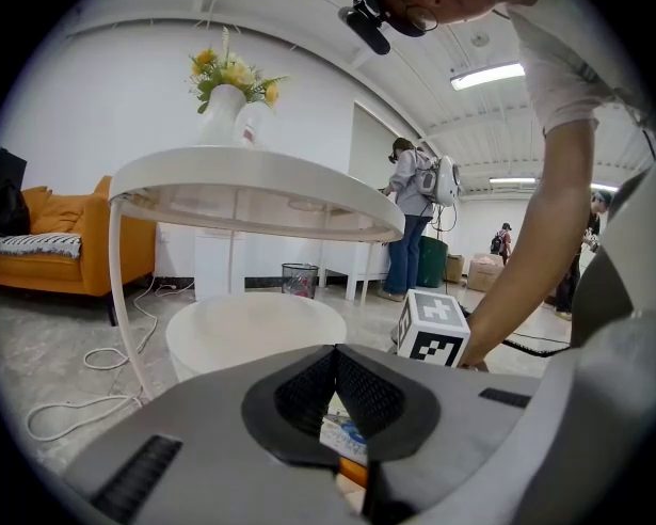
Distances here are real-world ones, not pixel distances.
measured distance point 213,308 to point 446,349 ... 0.52 metres.
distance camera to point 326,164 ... 1.56 metres.
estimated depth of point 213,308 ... 0.39 metres.
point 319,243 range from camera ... 1.62 metres.
